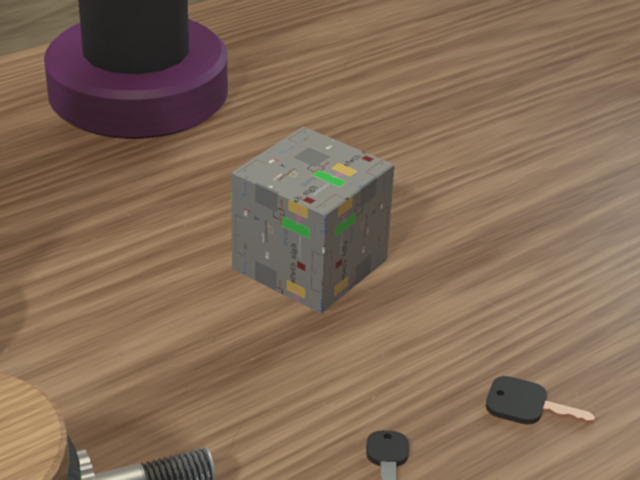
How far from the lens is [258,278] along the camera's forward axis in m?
0.69

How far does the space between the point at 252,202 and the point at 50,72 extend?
0.22m

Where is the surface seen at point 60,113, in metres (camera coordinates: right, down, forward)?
(-0.167, -0.082, 0.814)

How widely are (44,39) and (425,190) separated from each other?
55.0 centimetres

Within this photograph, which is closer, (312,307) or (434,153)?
(312,307)

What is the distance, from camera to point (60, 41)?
0.84m

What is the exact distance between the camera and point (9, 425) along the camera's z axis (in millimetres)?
450

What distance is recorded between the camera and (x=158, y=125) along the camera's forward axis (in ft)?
2.62

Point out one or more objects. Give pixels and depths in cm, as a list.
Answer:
- key [387, 451]: 58.3 cm

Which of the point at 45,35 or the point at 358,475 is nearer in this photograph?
the point at 358,475

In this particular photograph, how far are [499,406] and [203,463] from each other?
15.3cm

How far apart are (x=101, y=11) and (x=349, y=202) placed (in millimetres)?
236

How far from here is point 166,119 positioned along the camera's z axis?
2.621 feet

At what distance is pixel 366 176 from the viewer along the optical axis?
2.165 ft

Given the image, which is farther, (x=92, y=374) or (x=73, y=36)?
(x=73, y=36)

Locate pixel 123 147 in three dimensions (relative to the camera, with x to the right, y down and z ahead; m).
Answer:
(-0.124, -0.058, 0.797)

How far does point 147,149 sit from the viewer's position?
79.6cm

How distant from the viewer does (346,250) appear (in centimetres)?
66.4
